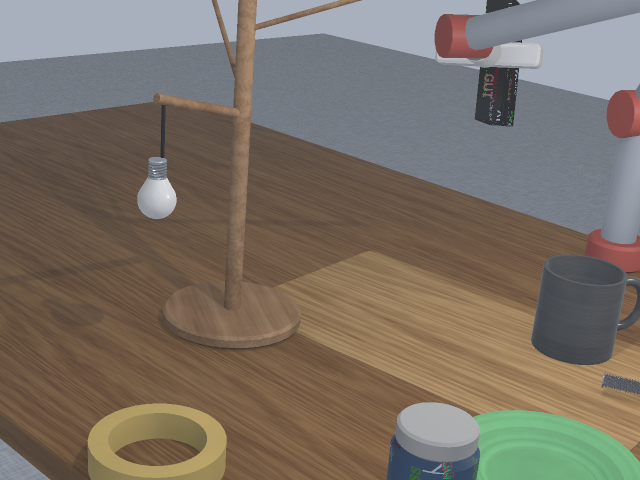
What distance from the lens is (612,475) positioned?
2.640 feet

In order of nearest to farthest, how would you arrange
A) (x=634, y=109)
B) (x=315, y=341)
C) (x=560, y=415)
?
(x=560, y=415) → (x=315, y=341) → (x=634, y=109)

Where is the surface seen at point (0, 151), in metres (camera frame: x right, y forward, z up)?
(-0.487, 1.537, 0.135)

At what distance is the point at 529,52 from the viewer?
1451 millimetres

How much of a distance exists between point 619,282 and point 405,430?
0.407 metres

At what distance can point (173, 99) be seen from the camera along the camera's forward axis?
89.5 cm

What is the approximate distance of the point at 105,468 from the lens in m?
0.743

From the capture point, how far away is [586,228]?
3.579m

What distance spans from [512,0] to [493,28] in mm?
259

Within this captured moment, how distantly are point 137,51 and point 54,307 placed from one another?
5167mm

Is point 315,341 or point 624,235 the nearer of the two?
point 315,341

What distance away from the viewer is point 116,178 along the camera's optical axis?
145.7 centimetres

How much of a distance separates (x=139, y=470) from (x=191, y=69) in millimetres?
5055

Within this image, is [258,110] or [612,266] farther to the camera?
[258,110]

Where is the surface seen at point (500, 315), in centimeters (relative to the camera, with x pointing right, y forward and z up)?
(19.8, 110.5, -8.3)

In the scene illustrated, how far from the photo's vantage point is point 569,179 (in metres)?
4.147

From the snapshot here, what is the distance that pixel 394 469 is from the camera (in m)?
0.681
